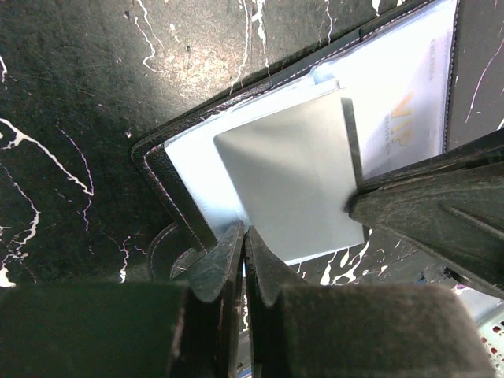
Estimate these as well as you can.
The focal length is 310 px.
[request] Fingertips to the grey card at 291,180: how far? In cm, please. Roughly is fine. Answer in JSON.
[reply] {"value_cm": 3}
